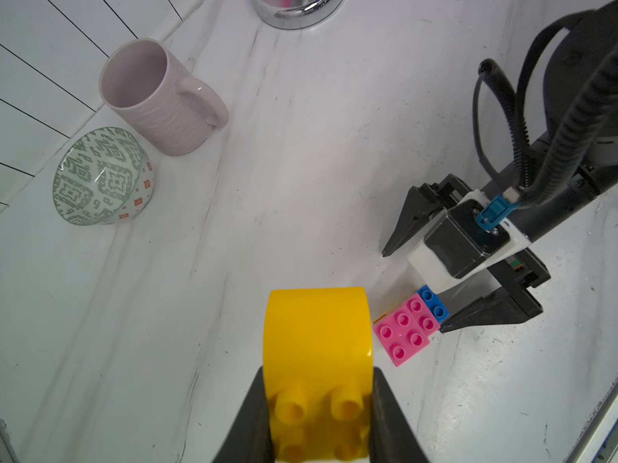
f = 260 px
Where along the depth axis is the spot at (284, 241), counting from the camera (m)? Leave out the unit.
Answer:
0.305
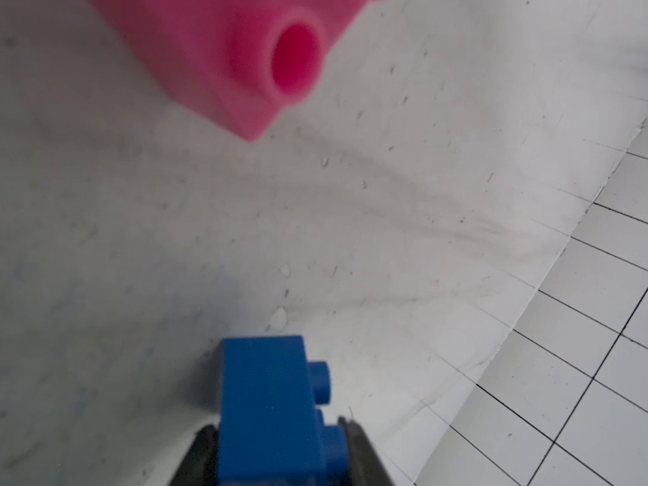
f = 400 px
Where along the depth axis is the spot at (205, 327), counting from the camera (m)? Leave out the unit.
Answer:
0.086
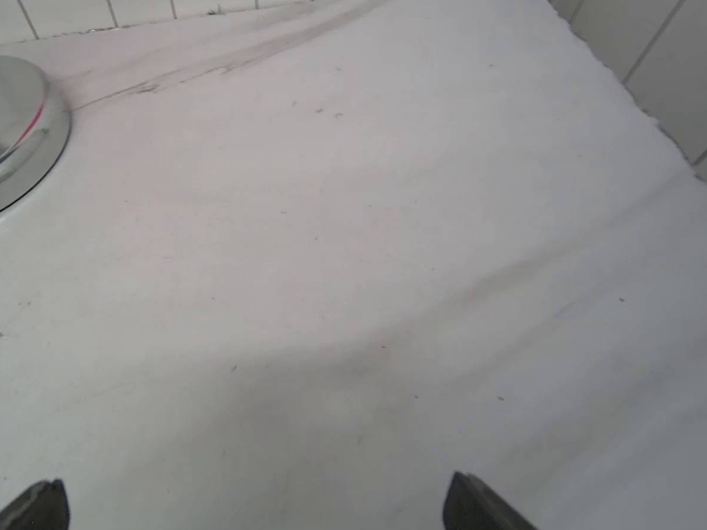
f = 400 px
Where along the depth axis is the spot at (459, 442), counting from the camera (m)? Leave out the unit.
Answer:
0.166
